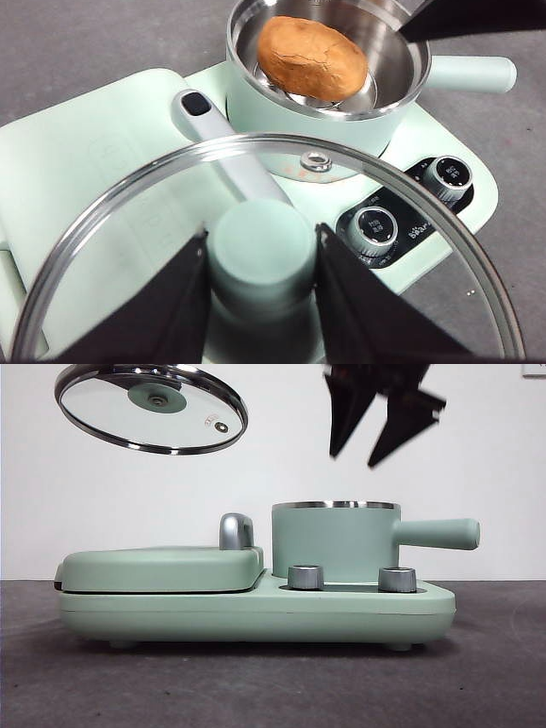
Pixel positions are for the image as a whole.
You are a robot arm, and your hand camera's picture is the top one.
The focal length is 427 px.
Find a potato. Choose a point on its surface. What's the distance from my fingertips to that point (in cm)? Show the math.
Where the fingertips would meet: at (265, 240), depth ≈ 12.3 cm
Potato: at (312, 56), depth ≈ 32.8 cm
Forward = object depth − fingertip depth = 32.8 − 12.3 = 20.5 cm
Right of the fingertips ≈ 3.7 cm
Down from the fingertips ≈ -9.2 cm
Distance = √(forward² + right² + down²) = √(20.5² + 3.7² + (-9.2)²) = 22.8 cm
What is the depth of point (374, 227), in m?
0.31
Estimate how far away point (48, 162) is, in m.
0.31
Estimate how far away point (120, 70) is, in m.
0.48
